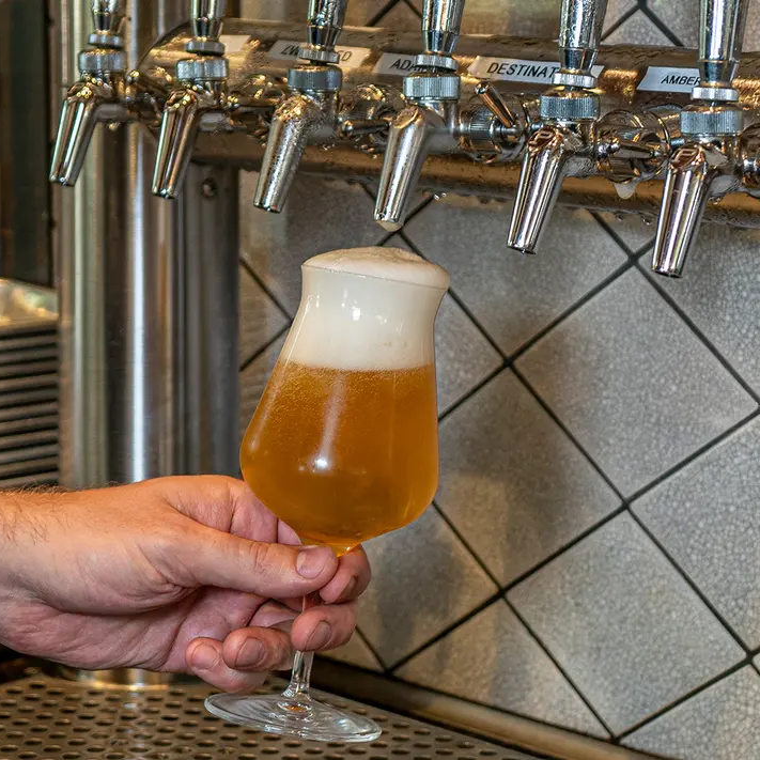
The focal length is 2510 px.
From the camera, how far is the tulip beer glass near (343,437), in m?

1.134 meters

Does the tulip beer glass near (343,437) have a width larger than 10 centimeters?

Nope

